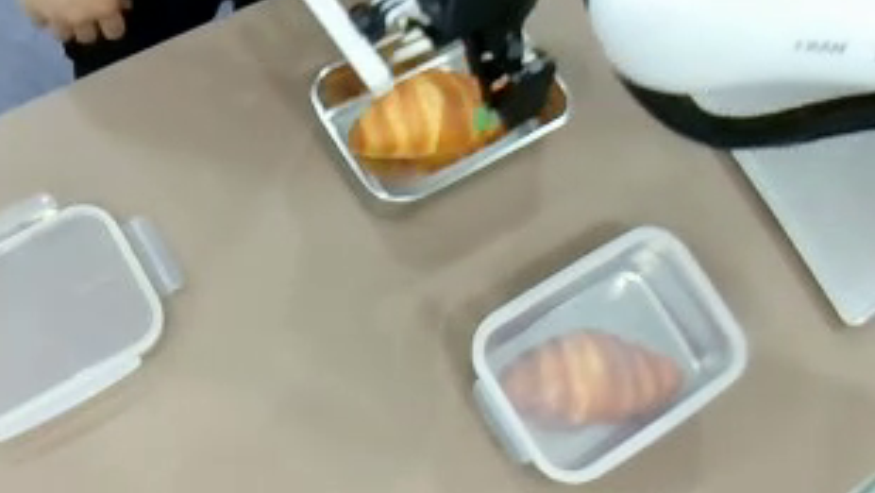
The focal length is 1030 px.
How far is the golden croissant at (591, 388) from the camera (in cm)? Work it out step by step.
Physical span: about 6.8 cm
Edges: (591, 332), (591, 423)
Span in the image = 423 - 332 = 91 px
Depth = focal length * physical span / span in the image = 1030 * 6.8 / 91 = 77.0 cm
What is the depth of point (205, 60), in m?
0.828
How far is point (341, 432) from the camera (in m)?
0.730
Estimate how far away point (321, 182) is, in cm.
79.7
